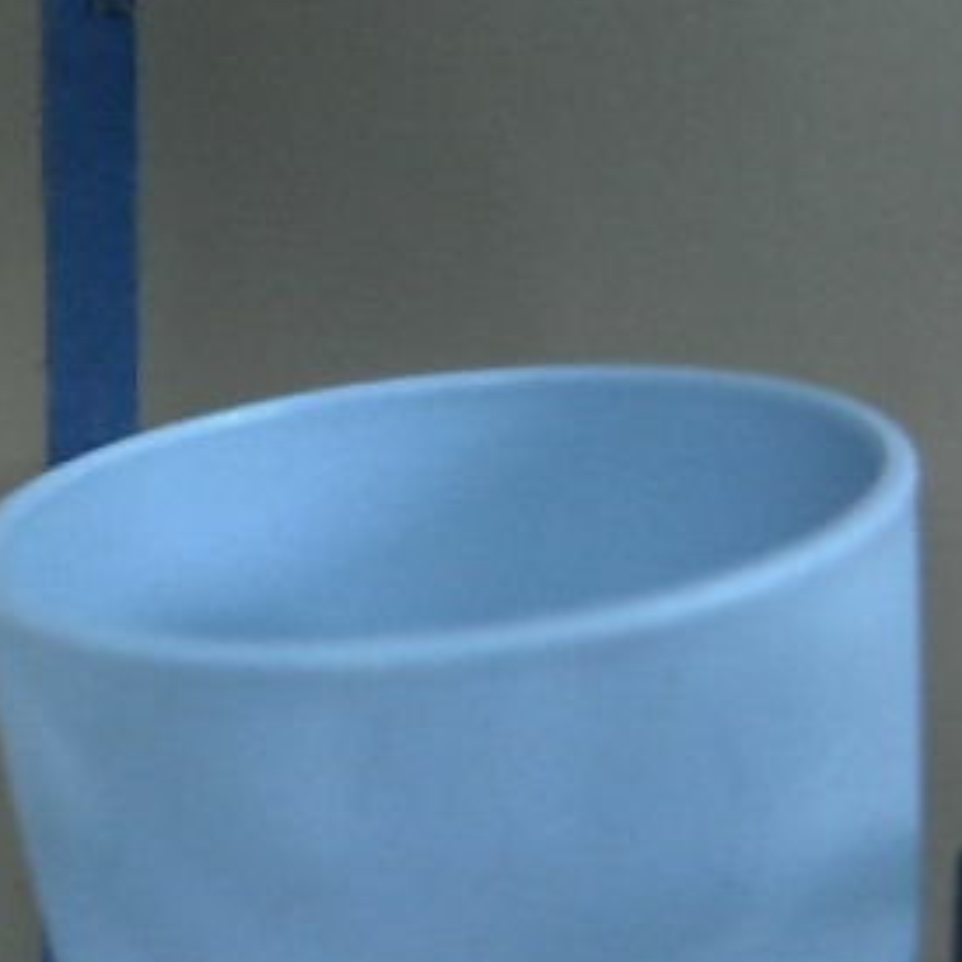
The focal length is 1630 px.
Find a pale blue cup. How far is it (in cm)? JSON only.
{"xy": [467, 764], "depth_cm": 13.6}
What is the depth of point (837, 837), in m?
0.157
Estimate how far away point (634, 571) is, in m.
0.180
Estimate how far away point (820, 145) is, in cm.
18.8
